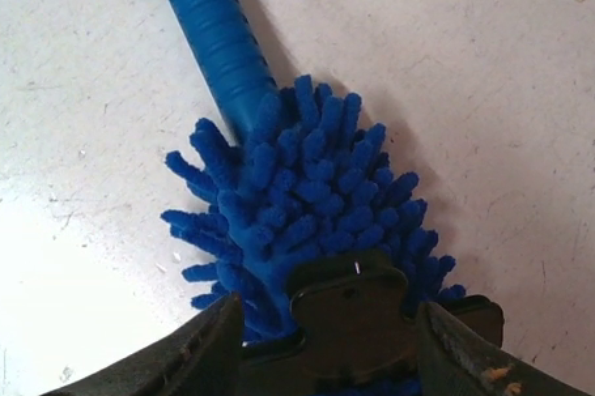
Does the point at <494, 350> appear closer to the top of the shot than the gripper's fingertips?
No.
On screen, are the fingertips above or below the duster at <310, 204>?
The fingertips appear below the duster at <310, 204> in the photo.
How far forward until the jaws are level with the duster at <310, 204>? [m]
About 0.041 m.
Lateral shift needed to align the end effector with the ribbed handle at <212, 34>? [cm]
It's 4.3 cm to the left.
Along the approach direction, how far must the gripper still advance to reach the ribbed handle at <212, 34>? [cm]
9.5 cm from the fingertips.
